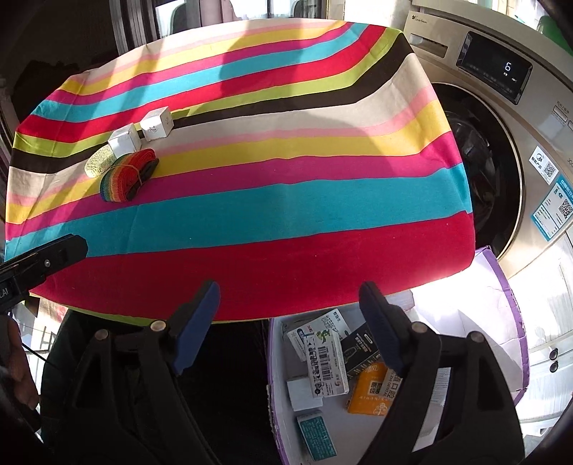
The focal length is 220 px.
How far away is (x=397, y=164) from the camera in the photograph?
243mm

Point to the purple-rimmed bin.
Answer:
(515, 361)

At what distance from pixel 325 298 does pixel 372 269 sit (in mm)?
45

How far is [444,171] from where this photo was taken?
219mm

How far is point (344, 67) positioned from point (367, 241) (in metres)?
0.34

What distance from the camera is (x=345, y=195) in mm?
209

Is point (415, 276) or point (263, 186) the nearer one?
point (415, 276)

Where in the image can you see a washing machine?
[501, 107]

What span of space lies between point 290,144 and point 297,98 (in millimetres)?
135

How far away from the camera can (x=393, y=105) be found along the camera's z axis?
0.27 meters

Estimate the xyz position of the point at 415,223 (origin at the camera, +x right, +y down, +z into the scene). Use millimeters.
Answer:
(122, 1, 189)

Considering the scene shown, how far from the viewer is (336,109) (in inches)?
12.26

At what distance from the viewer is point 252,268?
165 millimetres

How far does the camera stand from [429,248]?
0.17m

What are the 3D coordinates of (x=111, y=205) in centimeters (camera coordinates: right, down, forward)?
(-22.0, -2.1, 20.5)

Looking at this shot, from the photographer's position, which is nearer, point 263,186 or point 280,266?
point 280,266

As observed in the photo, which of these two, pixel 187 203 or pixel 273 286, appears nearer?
pixel 273 286

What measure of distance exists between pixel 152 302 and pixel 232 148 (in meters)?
0.20

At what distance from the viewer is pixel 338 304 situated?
6.12 inches
